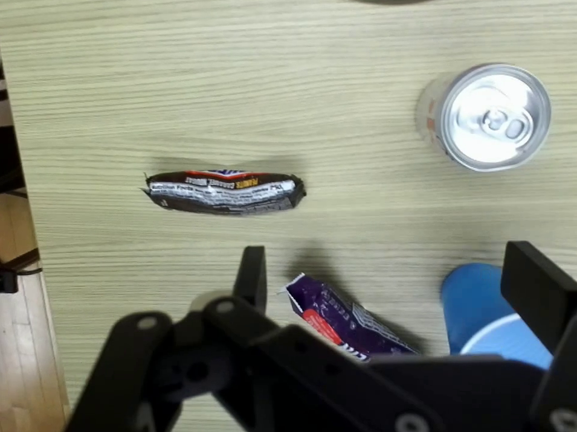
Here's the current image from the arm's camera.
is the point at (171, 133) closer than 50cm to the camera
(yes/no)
yes
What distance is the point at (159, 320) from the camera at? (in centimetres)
Roughly 11.0cm from the viewpoint.
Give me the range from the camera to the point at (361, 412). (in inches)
About 2.8in.
